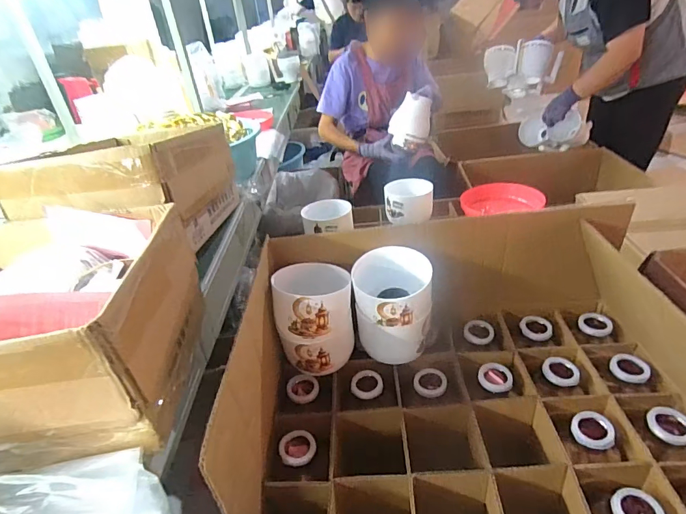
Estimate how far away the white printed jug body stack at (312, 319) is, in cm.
72.8
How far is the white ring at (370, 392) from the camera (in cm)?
72.5
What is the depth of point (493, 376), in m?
0.72
